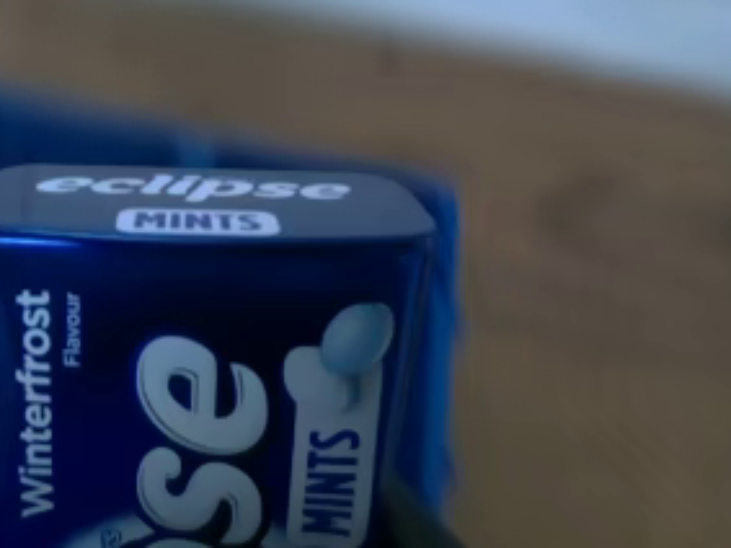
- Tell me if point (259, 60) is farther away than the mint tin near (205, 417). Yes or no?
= Yes.
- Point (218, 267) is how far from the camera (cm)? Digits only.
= 6.3
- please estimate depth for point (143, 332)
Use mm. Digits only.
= 64
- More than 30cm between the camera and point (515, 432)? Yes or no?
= Yes.
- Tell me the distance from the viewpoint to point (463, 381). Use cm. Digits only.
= 39.6
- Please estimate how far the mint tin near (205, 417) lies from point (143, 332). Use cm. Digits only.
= 0.9
